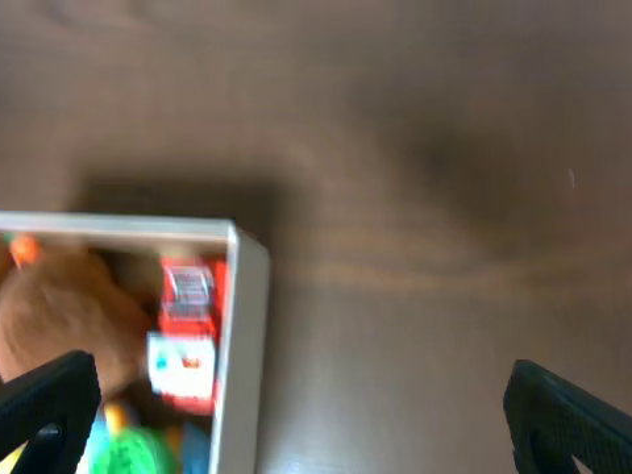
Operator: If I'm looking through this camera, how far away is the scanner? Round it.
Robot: I don't see the scanner anywhere in the frame.
